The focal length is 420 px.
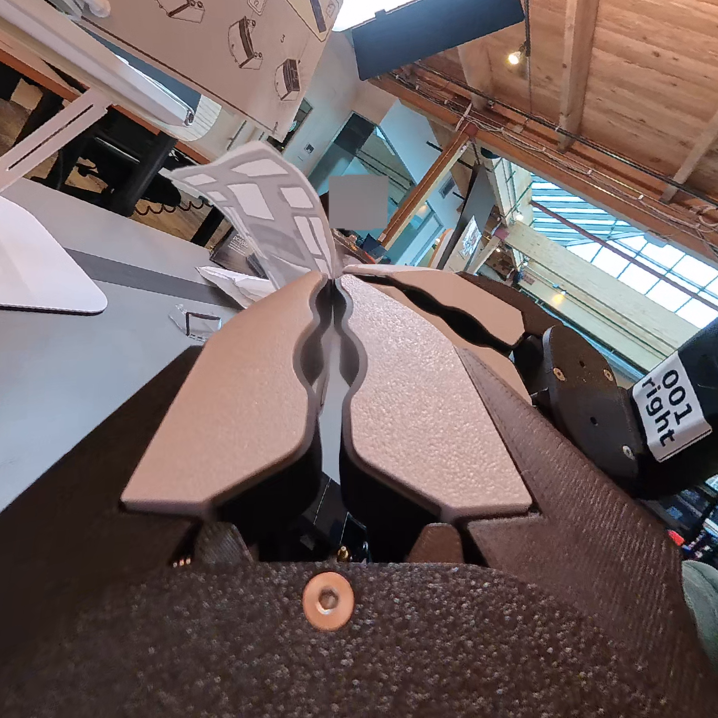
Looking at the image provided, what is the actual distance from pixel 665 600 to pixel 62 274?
381mm

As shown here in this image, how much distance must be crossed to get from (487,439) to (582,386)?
14.0 centimetres

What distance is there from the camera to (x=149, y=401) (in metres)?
0.079

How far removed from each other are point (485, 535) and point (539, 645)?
0.048 ft

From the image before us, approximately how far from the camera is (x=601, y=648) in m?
0.052

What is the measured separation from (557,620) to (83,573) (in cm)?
5.8

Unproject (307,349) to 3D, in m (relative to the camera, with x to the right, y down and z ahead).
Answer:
(-0.012, -0.003, 0.097)

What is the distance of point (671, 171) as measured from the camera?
4547 mm

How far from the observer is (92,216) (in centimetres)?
45.8

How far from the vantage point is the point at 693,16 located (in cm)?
277.5

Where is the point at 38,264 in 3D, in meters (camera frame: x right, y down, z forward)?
(-0.243, -0.073, 0.298)

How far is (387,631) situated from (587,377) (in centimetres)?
18.3

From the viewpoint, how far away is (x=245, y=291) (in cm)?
55.5

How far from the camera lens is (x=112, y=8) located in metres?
0.197

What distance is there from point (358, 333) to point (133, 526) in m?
0.058

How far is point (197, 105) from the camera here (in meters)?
0.322

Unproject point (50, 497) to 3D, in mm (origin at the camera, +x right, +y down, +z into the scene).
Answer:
(-47, 20, 64)

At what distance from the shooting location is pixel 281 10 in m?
0.273
